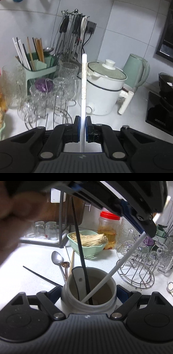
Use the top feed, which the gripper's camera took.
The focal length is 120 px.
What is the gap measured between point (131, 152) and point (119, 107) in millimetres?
562

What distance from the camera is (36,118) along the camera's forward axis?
1.300 feet

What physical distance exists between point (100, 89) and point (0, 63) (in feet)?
1.289

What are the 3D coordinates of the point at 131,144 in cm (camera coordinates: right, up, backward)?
(2.9, -3.7, -6.9)

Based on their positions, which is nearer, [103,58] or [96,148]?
[96,148]

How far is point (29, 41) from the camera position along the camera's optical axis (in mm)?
456

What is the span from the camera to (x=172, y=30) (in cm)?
68.5

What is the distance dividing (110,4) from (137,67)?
0.627 meters

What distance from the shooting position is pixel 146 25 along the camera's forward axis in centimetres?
84.5

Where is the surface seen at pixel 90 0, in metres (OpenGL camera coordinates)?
(0.031, 0.560, -0.651)

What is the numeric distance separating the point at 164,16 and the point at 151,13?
0.119 m

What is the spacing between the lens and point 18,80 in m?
0.359

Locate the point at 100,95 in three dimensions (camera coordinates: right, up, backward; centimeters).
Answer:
(5.2, -3.2, -45.4)

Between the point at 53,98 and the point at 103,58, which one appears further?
the point at 103,58

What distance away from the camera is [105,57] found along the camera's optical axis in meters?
1.121

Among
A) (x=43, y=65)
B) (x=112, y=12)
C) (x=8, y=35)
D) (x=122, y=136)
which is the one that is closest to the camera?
(x=122, y=136)

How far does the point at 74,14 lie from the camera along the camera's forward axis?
1.611ft

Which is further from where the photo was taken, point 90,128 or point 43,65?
point 43,65

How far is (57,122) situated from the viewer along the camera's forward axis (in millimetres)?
416

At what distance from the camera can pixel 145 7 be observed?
0.789 metres

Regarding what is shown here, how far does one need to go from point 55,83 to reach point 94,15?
2.157ft

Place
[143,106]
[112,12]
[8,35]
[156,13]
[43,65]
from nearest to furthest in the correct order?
[8,35]
[43,65]
[143,106]
[156,13]
[112,12]

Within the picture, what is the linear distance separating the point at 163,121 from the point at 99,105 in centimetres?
39.9
